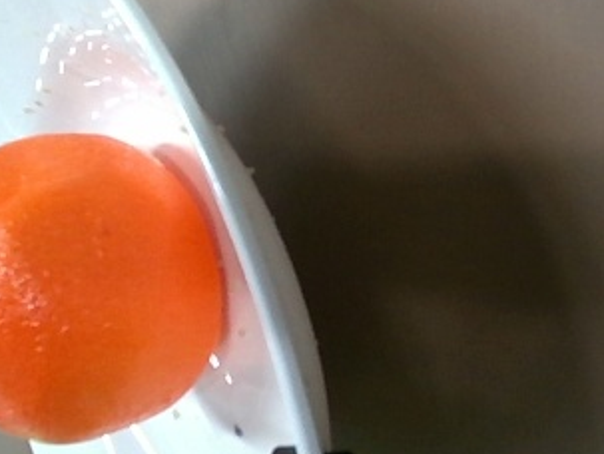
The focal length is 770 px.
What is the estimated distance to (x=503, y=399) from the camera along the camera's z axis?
0.171 meters

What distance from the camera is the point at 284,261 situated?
0.462 feet

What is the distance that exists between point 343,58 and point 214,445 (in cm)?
11.7

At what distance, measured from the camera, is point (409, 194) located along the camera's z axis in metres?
0.185

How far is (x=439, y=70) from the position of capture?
0.170m

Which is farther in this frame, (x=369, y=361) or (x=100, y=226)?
(x=369, y=361)

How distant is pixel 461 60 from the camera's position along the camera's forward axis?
0.164 meters

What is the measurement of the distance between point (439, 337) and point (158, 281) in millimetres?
68

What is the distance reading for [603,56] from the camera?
0.446 feet

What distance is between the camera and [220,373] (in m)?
0.219

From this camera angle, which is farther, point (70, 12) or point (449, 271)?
point (70, 12)

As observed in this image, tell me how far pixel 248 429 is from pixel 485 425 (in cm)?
6.8

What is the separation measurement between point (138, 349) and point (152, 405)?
0.062 ft

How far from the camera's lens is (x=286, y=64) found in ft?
0.709

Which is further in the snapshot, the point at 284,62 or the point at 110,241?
the point at 284,62

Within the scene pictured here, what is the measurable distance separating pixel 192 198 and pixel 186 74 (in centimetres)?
7.8

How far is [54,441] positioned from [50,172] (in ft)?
0.206

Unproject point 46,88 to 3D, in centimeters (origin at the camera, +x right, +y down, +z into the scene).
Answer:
(-7.4, -4.0, 23.1)

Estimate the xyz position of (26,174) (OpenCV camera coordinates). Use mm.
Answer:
(-62, -12, 182)

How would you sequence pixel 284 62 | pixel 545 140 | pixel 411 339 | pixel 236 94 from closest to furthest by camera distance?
pixel 545 140, pixel 411 339, pixel 284 62, pixel 236 94

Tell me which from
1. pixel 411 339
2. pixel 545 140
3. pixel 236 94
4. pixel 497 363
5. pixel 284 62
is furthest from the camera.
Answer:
pixel 236 94

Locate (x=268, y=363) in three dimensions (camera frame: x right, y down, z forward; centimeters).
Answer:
(-0.8, 3.5, 19.8)

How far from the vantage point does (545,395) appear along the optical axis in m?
0.161
